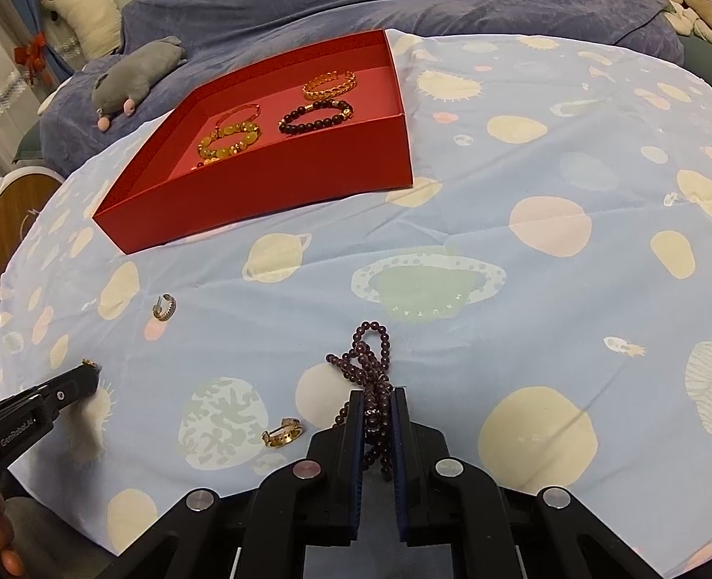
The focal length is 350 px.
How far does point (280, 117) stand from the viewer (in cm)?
31.4

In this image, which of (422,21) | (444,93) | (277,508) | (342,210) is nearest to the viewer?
(277,508)

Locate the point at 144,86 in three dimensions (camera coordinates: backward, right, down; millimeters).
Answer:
(-864, -724, -699)

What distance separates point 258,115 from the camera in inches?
13.16

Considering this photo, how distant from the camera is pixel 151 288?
215 mm

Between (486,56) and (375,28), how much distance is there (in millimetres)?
564

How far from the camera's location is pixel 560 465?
10.0 centimetres

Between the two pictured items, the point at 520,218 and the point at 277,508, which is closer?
the point at 277,508

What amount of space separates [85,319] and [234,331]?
0.171 m

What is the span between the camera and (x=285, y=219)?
8.21 inches

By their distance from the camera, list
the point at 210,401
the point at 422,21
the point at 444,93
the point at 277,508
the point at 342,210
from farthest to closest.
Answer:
the point at 422,21
the point at 444,93
the point at 342,210
the point at 210,401
the point at 277,508

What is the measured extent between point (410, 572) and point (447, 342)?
0.095 meters

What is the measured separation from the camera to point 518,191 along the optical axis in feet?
0.594

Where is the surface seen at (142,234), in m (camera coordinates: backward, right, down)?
(-0.230, -0.165, -0.045)

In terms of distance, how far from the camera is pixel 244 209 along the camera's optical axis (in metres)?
0.216

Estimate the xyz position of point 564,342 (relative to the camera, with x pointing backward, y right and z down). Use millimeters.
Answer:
(-127, 88, 21)

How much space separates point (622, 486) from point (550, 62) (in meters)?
0.417

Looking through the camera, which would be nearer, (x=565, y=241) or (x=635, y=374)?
(x=635, y=374)

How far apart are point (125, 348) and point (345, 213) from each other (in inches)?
6.65

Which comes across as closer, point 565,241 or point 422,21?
point 565,241

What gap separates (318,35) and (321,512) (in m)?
1.000

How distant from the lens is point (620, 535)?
7.5 cm

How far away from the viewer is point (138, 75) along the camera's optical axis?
83.8cm
